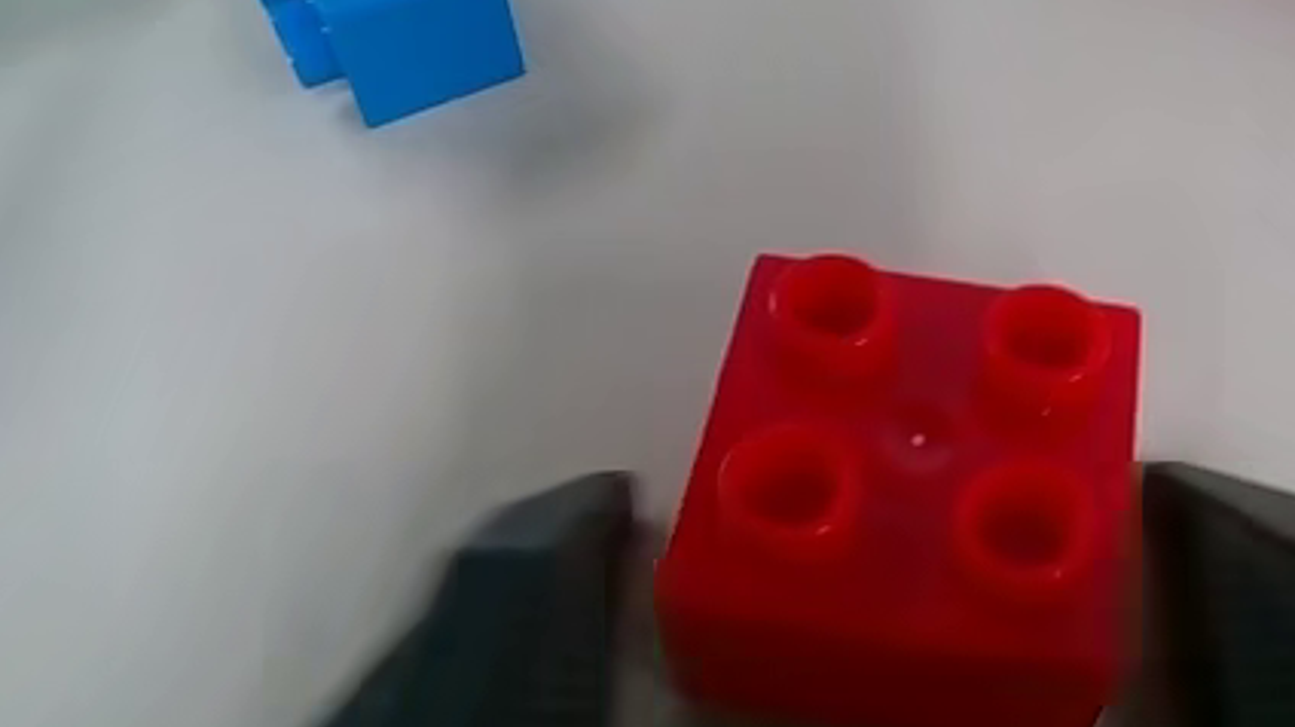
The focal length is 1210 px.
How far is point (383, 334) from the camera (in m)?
0.118
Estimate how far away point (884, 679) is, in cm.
8.6
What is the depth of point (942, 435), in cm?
8.8
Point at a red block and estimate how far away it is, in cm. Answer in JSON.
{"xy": [899, 551], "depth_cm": 8.3}
